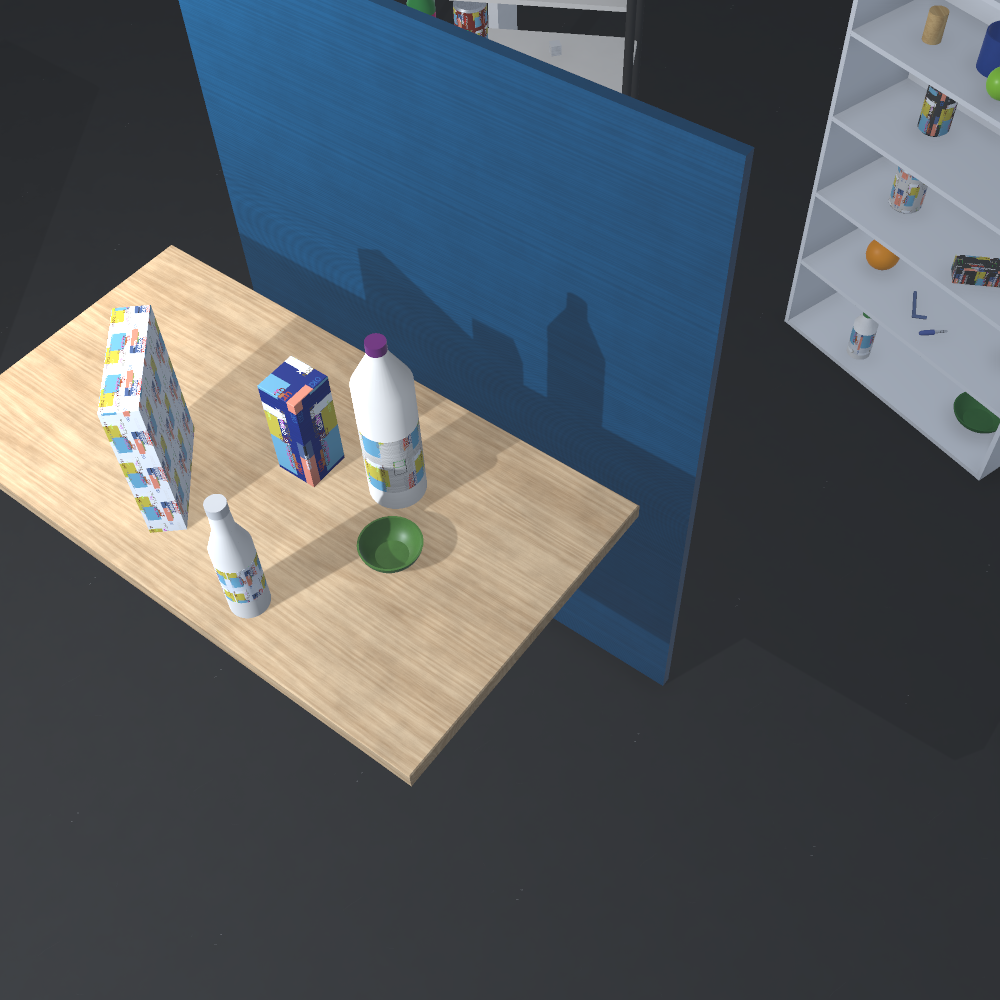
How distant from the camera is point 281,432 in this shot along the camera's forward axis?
179.8cm

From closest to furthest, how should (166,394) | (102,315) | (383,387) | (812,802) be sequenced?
(383,387) < (166,394) < (102,315) < (812,802)

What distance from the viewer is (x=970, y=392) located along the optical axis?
2.696 m

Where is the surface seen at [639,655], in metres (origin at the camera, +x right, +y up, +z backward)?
(0.284, -0.317, -2.496)

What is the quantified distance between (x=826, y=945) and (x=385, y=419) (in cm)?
128.7

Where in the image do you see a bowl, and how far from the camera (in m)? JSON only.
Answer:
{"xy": [390, 544], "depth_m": 1.790}

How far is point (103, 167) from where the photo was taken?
360.3 centimetres

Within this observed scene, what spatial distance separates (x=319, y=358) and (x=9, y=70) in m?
2.545

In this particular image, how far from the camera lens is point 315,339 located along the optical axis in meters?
2.051

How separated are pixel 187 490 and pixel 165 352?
210 millimetres

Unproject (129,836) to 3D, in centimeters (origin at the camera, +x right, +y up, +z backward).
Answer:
(-71.4, -64.9, -236.3)

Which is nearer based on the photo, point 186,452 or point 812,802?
point 186,452

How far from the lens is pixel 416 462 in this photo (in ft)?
5.823

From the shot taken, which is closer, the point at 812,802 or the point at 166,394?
the point at 166,394

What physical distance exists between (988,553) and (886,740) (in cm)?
53.9

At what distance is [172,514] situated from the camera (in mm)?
1790

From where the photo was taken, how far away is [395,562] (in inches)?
69.70

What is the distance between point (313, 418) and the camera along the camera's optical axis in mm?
1769
